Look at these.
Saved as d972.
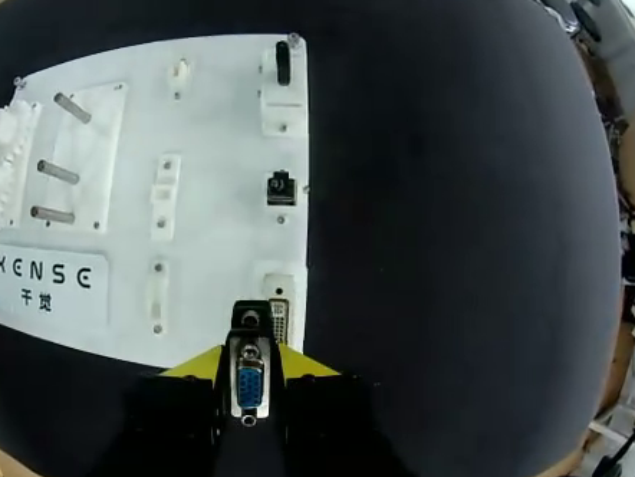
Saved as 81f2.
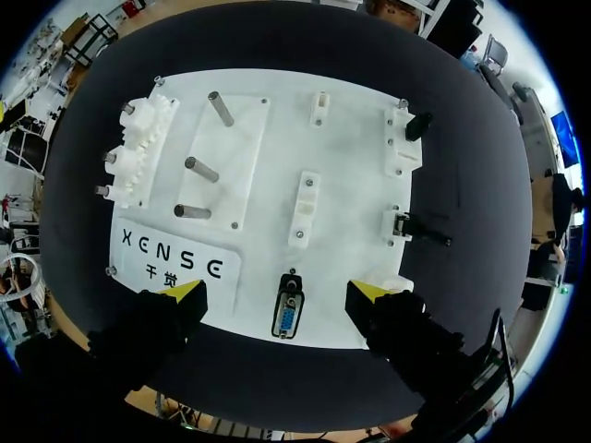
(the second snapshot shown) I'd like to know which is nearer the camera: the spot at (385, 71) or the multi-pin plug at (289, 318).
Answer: the multi-pin plug at (289, 318)
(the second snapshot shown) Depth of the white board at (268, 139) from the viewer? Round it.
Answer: 15 cm
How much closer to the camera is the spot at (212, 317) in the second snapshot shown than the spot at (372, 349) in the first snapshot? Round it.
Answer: 6 cm
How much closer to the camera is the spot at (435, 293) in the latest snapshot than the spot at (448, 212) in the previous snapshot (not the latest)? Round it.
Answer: 7 cm
